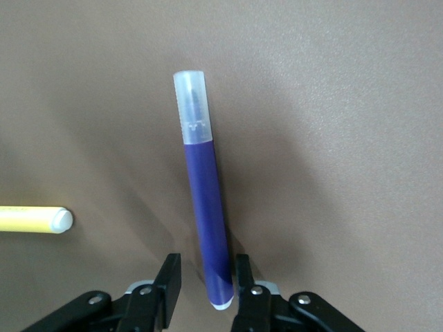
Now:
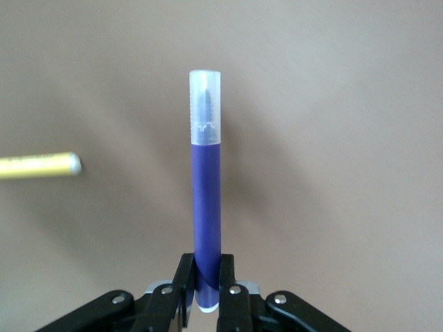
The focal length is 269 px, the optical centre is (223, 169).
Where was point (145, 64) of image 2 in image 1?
[208, 64]
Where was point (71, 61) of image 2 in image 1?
[72, 49]
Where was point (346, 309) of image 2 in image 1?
out of view
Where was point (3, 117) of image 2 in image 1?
out of view
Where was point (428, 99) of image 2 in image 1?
out of view
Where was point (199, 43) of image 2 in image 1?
[316, 32]
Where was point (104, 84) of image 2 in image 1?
[127, 94]
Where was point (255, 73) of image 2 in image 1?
[418, 97]
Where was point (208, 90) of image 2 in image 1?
moved
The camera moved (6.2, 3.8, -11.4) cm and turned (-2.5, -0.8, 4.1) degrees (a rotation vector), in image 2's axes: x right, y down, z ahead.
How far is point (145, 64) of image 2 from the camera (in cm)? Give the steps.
In image 1: (208, 64)
Lens distortion: small
Corrected for the turn = (208, 64) rotated by (2.5, 0.8, -4.1) degrees = (204, 52)
Parallax in x = 204 - 145 = 59 px
Pixels from centre = 204 - 223 = -19 px
Depth = (focal length * move right - pixels from centre * move ahead) / parallax = (269 * 6.2 - (-19) * (-11.4)) / 59 = (1667.8 - 216.6) / 59 = 1451.2 / 59 = 24.6 cm
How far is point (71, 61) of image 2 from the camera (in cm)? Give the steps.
In image 1: (72, 49)
Lens distortion: small
Corrected for the turn = (72, 49) rotated by (2.5, 0.8, -4.1) degrees = (65, 47)
Parallax in y = 47 - 61 = -14 px
Pixels from centre = 47 - 169 = -122 px
Depth = (focal length * move down - pixels from centre * move ahead) / parallax = (269 * 3.8 - (-122) * (-11.4)) / (-14) = (1022.2 - 1390.8) / (-14) = -368.6 / (-14) = 26.3 cm
